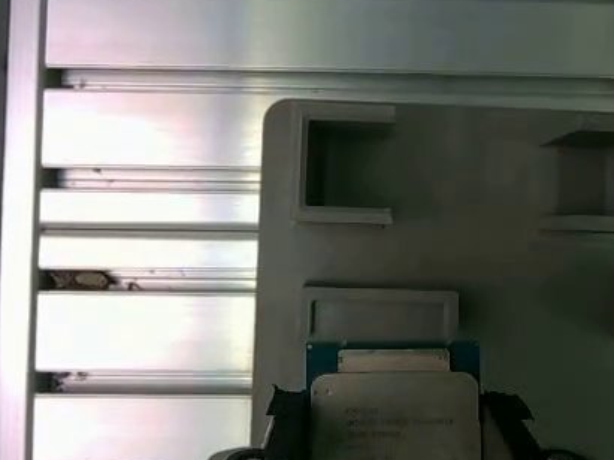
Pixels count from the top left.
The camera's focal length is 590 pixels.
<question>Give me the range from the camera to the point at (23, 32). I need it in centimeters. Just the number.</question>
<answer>24.0</answer>
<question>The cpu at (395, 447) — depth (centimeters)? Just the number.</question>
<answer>15.0</answer>
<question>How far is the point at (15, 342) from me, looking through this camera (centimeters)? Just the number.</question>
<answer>24.2</answer>
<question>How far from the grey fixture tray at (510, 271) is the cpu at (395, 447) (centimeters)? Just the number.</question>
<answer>10.1</answer>
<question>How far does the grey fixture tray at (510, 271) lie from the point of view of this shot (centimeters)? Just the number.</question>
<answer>22.5</answer>
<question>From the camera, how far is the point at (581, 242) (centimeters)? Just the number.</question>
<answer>22.3</answer>
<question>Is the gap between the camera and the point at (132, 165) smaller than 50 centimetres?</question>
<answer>yep</answer>
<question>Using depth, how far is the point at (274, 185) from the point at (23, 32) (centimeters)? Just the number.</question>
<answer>11.9</answer>
